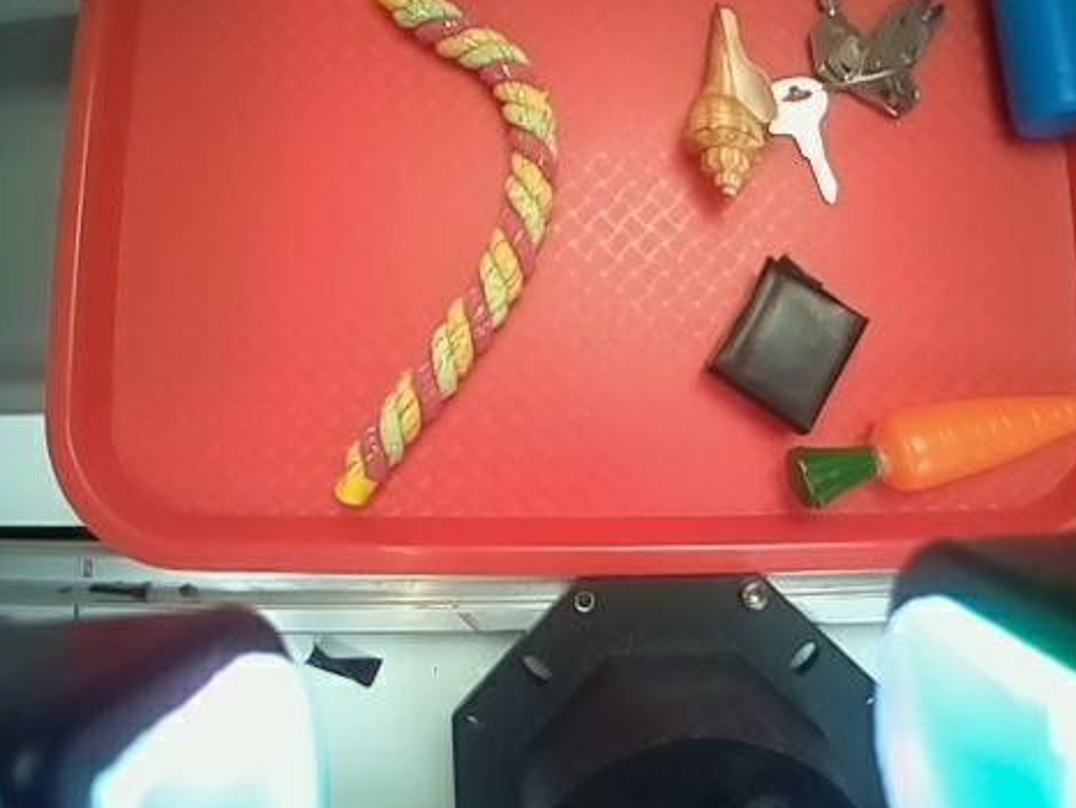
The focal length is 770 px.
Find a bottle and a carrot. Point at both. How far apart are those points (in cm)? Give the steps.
Bottle: pixel (1044, 1), depth ≈ 28.2 cm
Carrot: pixel (957, 442), depth ≈ 26.2 cm
Offset across the image ≈ 17.3 cm
Depth offset = 28.2 - 26.2 = 2.0 cm
Straight-line distance = √(offset across the image² + depth offset²) = √(17.3² + 2.0²) = 17.4 cm
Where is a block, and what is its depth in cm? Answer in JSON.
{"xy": [788, 342], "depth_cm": 26.7}
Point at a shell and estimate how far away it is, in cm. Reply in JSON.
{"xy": [723, 123], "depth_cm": 26.2}
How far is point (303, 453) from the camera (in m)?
0.280
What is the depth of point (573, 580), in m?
0.271
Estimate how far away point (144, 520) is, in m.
0.266
